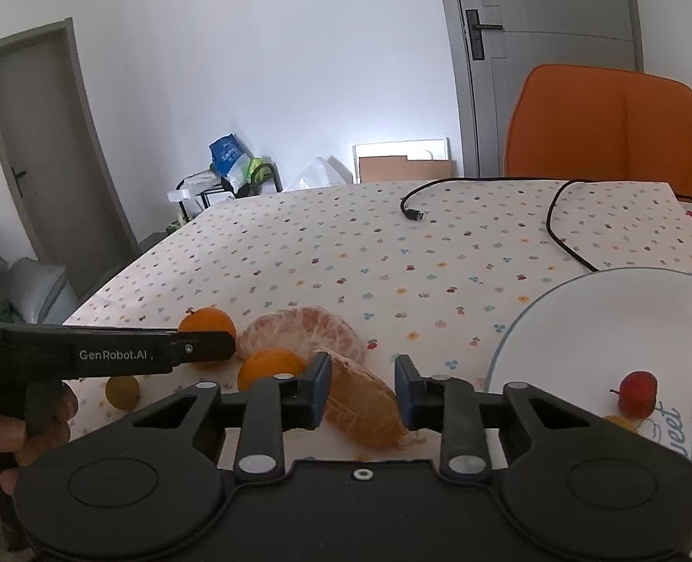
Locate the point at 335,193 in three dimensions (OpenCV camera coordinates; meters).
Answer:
(-0.014, -0.118, 0.473)

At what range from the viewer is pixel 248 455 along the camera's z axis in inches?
2.36

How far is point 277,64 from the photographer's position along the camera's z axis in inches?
60.02

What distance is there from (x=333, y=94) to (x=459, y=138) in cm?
62.7

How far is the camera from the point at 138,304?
333 mm

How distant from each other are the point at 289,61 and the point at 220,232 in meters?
1.462

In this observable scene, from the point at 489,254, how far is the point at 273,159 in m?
1.771

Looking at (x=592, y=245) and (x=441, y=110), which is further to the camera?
(x=441, y=110)

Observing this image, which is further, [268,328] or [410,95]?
[410,95]

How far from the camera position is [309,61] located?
147.1cm

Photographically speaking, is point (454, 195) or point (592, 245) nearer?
point (592, 245)

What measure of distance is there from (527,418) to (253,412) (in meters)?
0.062

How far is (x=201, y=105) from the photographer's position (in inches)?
70.16

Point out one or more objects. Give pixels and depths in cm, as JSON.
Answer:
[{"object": "peeled orange-coloured citrus segment chunk", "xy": [363, 405], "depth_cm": 15.5}, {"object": "small yellow-green fruit", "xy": [122, 392], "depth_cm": 20.2}, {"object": "small red cherry-like fruit", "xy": [636, 393], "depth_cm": 11.7}]

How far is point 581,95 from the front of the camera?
17.88 inches

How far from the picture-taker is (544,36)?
104.0cm

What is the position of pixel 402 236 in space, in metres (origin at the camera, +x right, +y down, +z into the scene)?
(0.053, -0.042, 0.331)

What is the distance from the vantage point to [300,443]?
0.555 ft
